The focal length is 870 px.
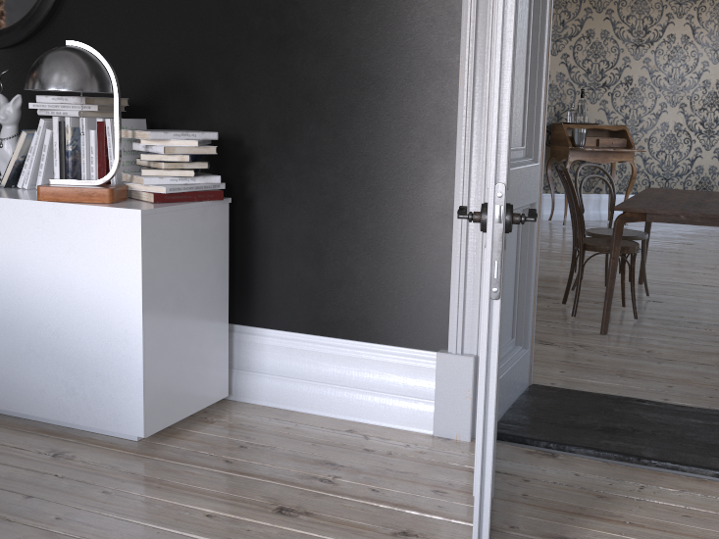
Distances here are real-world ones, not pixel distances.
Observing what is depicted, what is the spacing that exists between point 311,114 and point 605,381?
6.32 ft

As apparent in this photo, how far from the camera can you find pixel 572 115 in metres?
10.2

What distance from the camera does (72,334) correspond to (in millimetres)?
3317

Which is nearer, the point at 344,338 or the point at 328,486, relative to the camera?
the point at 328,486

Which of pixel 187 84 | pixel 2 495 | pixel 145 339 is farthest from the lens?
pixel 187 84

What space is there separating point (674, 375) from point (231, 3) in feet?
8.99

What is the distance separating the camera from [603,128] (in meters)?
10.1

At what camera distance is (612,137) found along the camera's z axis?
406 inches

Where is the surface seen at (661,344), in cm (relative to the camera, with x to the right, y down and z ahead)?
(172, 43, 486)

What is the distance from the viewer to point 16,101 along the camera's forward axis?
3729mm

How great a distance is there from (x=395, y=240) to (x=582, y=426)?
3.49 feet

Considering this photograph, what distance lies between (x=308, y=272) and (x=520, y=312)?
98 centimetres

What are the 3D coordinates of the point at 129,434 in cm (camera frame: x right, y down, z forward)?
(-84, 61, 327)

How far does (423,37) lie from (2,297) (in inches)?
74.5

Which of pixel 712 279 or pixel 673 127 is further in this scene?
pixel 673 127

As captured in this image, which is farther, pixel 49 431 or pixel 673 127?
pixel 673 127

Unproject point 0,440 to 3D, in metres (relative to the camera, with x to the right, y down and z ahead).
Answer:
(-1.33, 0.63, 3.33)

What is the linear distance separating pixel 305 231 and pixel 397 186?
1.49 ft

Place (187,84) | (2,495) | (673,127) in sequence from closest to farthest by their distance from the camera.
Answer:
(2,495), (187,84), (673,127)

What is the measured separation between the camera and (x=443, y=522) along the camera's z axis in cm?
271

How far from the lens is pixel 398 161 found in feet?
11.0

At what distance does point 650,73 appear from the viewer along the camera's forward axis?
34.9 feet

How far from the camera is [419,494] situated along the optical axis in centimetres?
290
